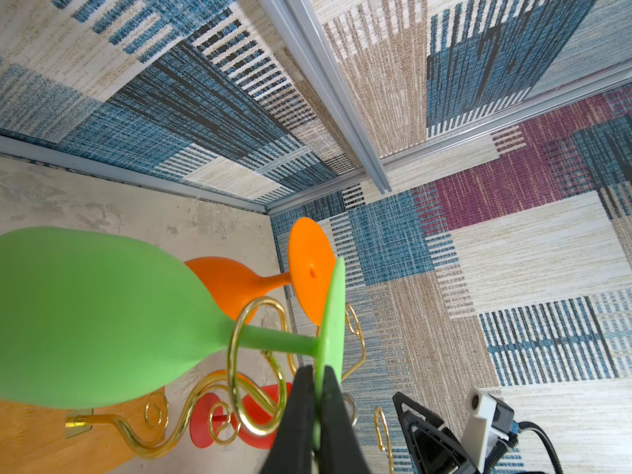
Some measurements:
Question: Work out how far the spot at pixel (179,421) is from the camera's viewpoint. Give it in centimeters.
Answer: Approximately 24.3 centimeters.

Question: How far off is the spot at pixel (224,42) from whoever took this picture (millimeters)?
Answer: Approximately 302 millimeters.

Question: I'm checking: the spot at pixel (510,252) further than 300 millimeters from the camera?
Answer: Yes.

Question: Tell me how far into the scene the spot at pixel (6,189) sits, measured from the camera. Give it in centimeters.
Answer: Approximately 30.8 centimeters.

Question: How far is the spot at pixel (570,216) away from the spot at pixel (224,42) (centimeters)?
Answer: Approximately 76.1 centimeters.

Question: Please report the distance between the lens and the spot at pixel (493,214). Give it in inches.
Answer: Approximately 26.0 inches.

